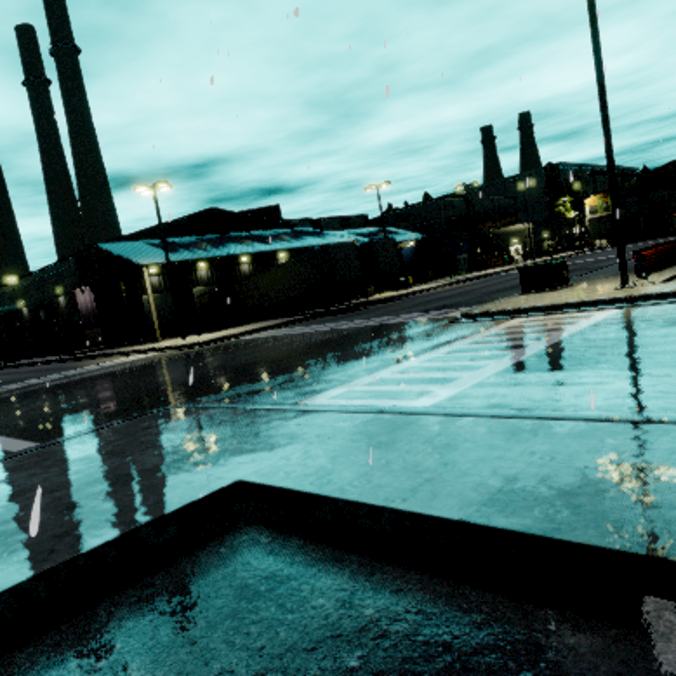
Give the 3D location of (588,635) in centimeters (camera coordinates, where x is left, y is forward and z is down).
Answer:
(-143, 346, 175)

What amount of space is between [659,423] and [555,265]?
703 inches

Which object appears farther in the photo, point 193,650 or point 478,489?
point 478,489

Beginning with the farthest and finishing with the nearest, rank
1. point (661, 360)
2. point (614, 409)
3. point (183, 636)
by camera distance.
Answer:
point (661, 360) > point (614, 409) > point (183, 636)

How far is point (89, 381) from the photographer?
70.4 ft

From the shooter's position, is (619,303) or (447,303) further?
(447,303)

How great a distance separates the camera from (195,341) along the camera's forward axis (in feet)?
103

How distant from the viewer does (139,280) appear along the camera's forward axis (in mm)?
42562

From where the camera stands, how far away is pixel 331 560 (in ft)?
15.4

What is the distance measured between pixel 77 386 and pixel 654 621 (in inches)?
809

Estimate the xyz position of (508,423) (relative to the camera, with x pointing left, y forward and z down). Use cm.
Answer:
(-178, 632, 94)

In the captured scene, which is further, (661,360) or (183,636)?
(661,360)

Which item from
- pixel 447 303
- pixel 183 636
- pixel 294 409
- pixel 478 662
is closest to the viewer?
pixel 478 662

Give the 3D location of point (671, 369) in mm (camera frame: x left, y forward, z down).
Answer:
(-4670, 8724, 473)

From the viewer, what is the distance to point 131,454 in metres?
7.41

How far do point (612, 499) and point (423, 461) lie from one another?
5.62 feet

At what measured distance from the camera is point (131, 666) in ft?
11.6

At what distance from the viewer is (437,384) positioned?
10.2 meters

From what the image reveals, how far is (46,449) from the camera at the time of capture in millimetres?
8607

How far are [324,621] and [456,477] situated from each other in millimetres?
1737

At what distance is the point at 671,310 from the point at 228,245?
35577mm

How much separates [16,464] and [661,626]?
8.04 metres

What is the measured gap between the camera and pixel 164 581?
4.66 m
